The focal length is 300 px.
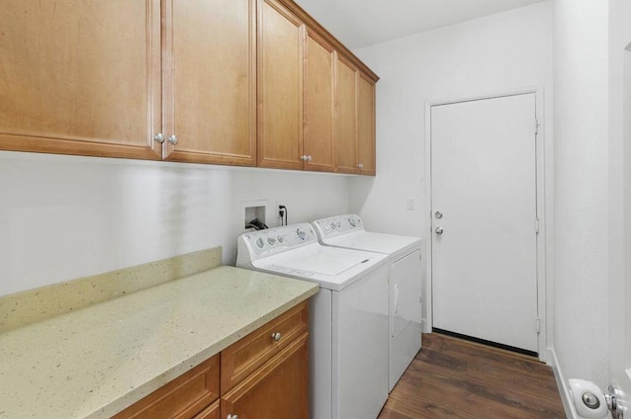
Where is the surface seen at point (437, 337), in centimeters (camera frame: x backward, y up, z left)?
(-264, -111, -106)

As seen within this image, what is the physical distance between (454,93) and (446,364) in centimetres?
215

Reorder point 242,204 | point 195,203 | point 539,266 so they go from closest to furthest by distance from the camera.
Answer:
point 195,203, point 242,204, point 539,266

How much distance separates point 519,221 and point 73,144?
2.70 metres

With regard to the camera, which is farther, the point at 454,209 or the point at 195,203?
the point at 454,209

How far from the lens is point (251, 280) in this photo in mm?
1407

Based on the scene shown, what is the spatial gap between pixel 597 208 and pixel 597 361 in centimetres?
53

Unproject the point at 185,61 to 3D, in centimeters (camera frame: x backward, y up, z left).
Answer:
(-113, 55, 48)

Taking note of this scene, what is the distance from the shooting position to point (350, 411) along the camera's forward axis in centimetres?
141

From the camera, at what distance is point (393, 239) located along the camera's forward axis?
2375 mm

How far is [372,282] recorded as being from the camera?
1617 mm

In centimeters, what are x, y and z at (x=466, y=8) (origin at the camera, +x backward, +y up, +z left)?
(-230, 152, -114)

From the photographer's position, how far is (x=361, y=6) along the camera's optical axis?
88.9 inches

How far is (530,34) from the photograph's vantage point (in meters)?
2.25

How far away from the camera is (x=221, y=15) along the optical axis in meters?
1.27

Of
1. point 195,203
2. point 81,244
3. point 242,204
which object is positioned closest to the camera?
point 81,244

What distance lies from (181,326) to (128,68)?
83 cm

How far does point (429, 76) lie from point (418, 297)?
188 cm

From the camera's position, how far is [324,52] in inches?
78.8

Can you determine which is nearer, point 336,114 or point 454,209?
point 336,114

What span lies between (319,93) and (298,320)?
140 centimetres

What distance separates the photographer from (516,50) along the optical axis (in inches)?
91.0

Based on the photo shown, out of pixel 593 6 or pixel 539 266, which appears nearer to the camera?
pixel 593 6
